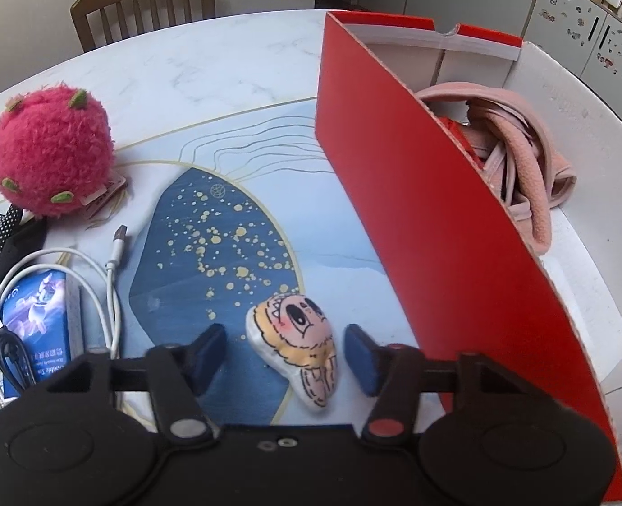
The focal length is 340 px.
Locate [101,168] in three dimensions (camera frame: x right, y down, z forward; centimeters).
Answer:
(-13.1, -5.4, 17.6)

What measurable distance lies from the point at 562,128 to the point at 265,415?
0.984 ft

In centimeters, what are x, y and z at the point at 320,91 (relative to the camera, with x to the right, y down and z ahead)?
(0.8, -11.0, 21.0)

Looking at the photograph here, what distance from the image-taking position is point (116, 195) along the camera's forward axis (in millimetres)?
200

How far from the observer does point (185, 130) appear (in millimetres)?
239

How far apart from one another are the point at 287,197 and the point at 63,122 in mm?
149

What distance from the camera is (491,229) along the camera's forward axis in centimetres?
9.8

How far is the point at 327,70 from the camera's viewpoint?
18.7 centimetres

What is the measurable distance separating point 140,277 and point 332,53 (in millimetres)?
171

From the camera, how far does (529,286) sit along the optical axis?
0.086m

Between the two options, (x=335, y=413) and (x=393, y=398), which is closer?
(x=393, y=398)

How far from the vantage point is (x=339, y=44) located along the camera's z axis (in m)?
0.161

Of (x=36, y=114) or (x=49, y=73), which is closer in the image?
(x=36, y=114)

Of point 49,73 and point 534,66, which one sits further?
point 49,73

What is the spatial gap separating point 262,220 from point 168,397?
141 millimetres

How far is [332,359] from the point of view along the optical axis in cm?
14.6

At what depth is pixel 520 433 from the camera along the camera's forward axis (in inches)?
2.05
